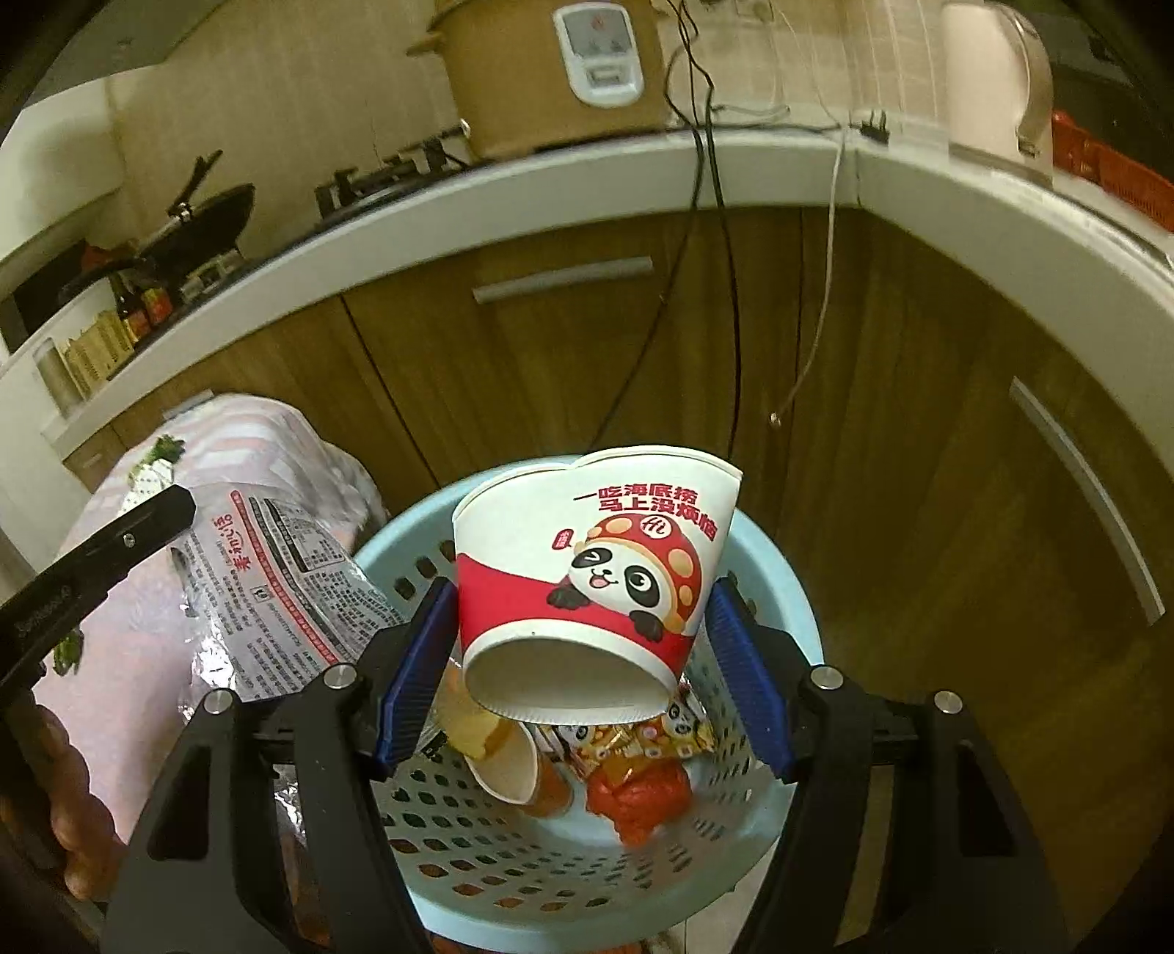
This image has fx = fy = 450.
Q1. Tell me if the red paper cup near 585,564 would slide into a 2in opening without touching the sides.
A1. Nope

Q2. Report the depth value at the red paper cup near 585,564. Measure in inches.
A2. 3.9in.

